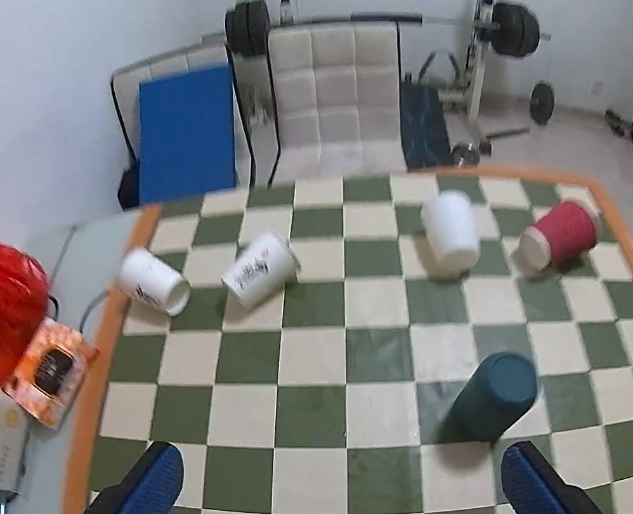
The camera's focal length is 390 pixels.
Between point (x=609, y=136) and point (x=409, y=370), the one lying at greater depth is point (x=609, y=136).
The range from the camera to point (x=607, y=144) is 2.1 meters.
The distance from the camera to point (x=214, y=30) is 1.9 meters.
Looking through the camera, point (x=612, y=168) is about 1.9 meters away.
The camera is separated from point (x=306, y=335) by 0.5 meters.
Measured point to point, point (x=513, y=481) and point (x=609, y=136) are 3.1 meters apart.
